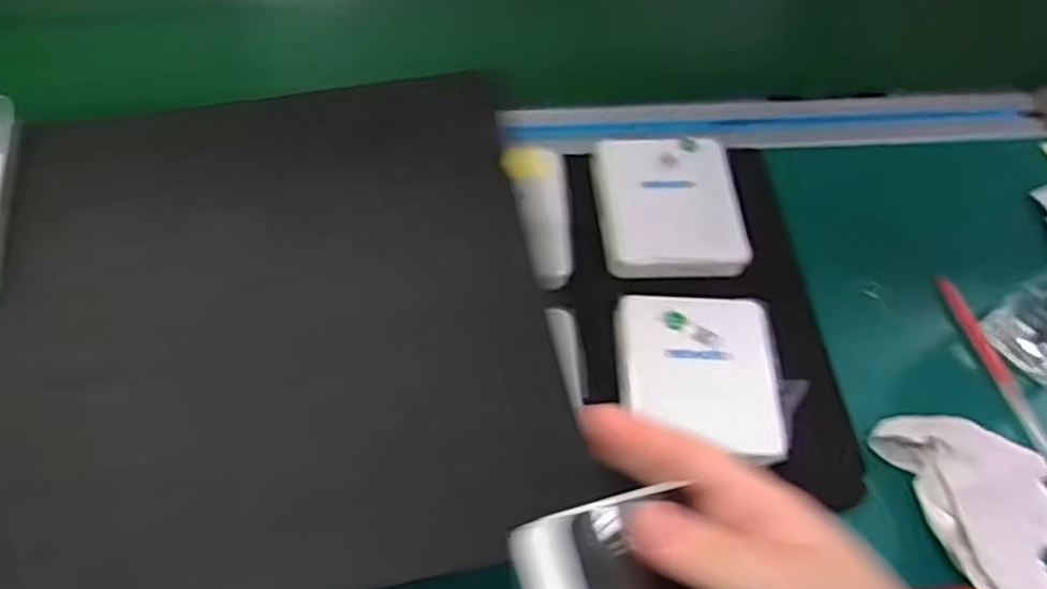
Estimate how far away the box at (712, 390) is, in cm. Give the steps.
Edge pixels: (618, 380), (779, 380)
Actual span ~ 9.0 cm
Span in the image = 779 - 618 = 161 px
Focal length ~ 730 px
Distance = focal length * actual span / span in the image = 730 * 9.0 / 161 = 40.8 cm
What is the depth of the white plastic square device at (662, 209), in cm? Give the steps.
Edge pixels: (597, 208), (740, 208)
Actual span ~ 9.2 cm
Span in the image = 740 - 597 = 143 px
Distance = focal length * actual span / span in the image = 730 * 9.2 / 143 = 47.0 cm
